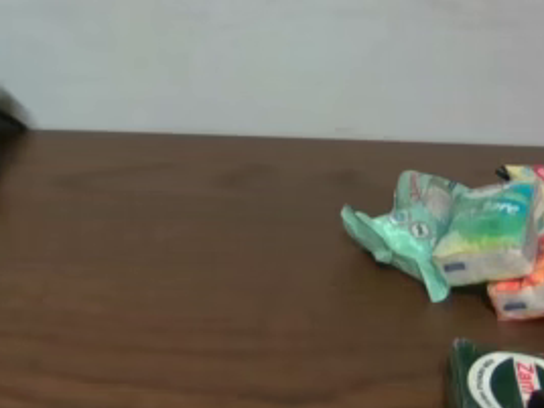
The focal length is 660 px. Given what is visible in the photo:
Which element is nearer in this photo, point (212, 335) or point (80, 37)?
point (212, 335)

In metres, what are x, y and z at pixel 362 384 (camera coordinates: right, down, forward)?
(0.046, 0.094, 0.351)

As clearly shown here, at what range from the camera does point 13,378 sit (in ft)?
1.069

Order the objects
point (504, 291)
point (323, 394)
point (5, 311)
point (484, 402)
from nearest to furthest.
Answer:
point (484, 402) < point (323, 394) < point (5, 311) < point (504, 291)

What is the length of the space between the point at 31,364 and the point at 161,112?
322 mm

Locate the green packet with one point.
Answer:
(516, 402)

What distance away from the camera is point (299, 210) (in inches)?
19.97

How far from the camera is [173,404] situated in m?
0.324

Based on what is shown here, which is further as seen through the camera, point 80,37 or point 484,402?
point 80,37

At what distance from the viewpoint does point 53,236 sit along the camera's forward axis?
447mm

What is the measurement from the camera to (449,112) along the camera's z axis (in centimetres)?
62.8

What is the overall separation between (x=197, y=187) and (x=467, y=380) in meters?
0.268

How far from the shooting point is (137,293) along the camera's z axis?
40.0 centimetres

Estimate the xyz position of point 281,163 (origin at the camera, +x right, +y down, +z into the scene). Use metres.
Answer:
(0.006, -0.035, 0.577)

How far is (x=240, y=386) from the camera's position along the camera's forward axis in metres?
0.341

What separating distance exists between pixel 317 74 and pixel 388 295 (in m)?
0.249

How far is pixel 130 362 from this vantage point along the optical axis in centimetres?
34.7

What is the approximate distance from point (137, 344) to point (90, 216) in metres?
0.147
